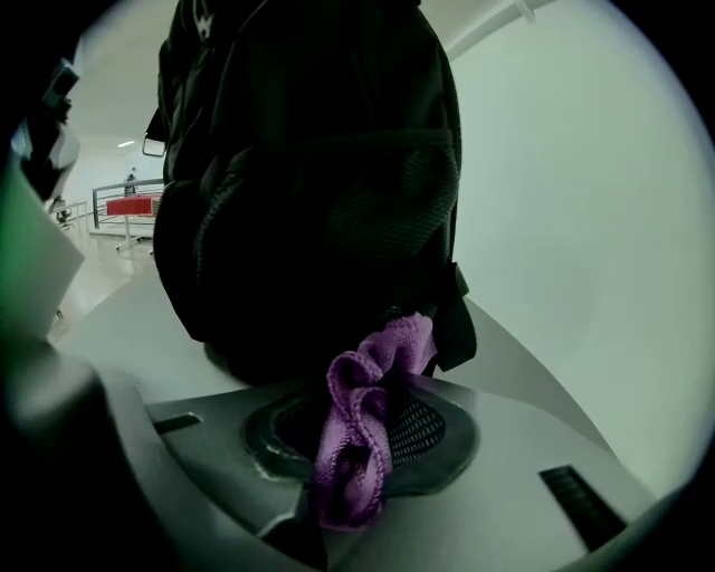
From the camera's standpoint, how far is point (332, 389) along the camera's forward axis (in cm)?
8.1

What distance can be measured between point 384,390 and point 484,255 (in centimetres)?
53.4

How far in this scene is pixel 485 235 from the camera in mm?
445

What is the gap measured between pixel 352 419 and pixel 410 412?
0.030 m

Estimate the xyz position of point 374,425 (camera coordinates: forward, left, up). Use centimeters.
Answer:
(7.5, -0.7, -7.4)

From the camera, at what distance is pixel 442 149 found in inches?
3.47

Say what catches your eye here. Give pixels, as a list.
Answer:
- crumpled purple woven cloth (356,447)
- bulky black fabric backpack (313,189)

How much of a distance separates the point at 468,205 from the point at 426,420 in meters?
0.674

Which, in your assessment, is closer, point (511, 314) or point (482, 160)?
point (511, 314)

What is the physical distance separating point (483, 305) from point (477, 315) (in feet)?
0.172

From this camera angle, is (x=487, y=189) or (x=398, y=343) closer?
(x=398, y=343)

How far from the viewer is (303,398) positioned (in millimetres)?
68

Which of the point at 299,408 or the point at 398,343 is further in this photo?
the point at 398,343

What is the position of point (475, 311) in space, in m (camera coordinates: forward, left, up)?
(0.425, -0.323, -0.068)

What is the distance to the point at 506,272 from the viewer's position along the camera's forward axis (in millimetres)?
372

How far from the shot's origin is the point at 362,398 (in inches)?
3.17

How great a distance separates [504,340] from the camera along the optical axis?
1.043 feet

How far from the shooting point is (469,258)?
49.9 cm
